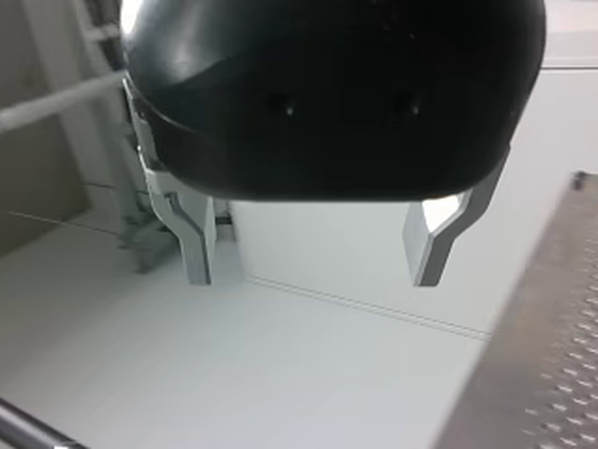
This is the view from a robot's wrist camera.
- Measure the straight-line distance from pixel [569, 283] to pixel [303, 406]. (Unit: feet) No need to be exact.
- 3 ft
